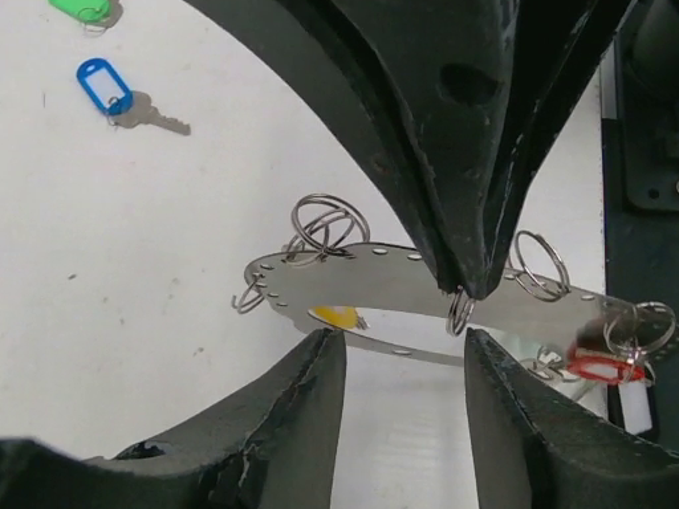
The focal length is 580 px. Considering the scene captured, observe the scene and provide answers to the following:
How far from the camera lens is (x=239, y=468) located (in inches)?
2.58

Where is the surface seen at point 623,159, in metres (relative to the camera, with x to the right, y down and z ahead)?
(0.168, -0.056, 0.324)

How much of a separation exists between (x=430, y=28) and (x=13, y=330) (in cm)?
33.7

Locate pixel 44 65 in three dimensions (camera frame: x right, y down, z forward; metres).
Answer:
(-0.191, -0.123, 0.402)

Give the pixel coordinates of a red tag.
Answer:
(594, 366)

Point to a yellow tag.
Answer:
(332, 316)

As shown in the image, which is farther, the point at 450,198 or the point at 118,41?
the point at 118,41

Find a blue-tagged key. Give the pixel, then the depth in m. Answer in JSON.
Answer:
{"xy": [108, 85], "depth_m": 0.388}

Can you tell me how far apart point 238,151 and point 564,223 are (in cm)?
19.8

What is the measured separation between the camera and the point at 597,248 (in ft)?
1.015

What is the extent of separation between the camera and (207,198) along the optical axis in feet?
1.151

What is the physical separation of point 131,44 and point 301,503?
0.376 metres

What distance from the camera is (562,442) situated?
2.91 inches

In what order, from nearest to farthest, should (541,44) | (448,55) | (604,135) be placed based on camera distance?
(448,55) → (541,44) → (604,135)

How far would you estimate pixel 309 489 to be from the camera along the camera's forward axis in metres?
0.103

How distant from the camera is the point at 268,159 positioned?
355 millimetres

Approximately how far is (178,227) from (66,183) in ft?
0.255

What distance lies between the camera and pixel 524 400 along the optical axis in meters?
0.092

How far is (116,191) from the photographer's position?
360 millimetres

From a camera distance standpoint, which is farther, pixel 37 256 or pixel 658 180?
pixel 37 256

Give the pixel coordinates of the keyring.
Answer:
[459, 313]
